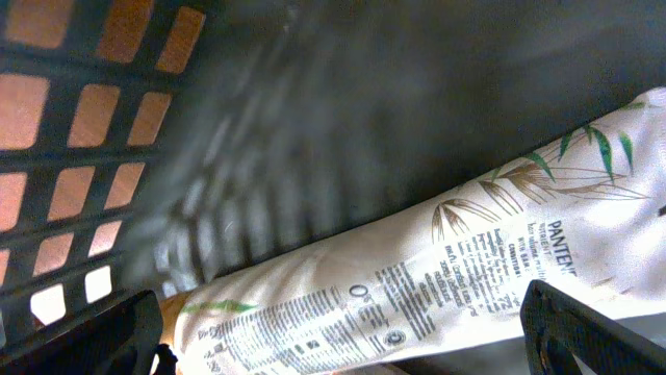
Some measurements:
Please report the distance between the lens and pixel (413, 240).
11.4 centimetres
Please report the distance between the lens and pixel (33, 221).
13.0 centimetres
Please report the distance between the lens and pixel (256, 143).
16.1 centimetres
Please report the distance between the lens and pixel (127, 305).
8.1 centimetres
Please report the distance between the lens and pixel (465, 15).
12.0 centimetres
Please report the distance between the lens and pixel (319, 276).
11.9 centimetres
